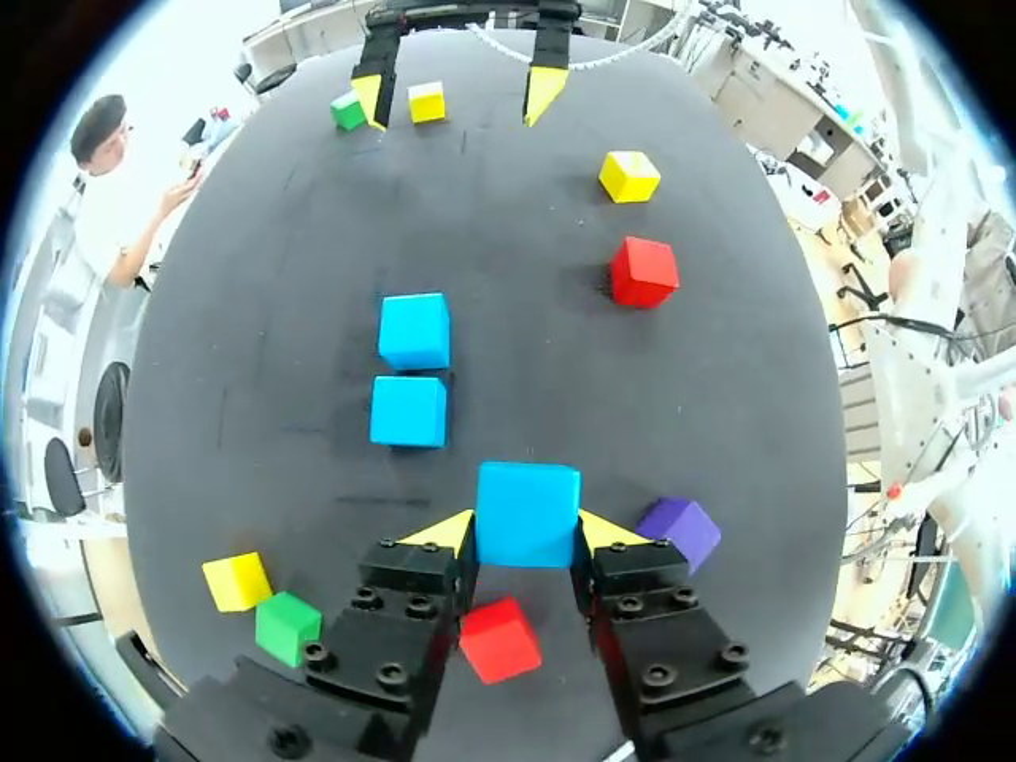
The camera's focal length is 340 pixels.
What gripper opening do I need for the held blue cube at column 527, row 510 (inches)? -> 1.2
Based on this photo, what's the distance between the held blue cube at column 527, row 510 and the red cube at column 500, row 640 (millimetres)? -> 83
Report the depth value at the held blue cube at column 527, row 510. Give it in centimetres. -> 9.4
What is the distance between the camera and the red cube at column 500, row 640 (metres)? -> 0.120
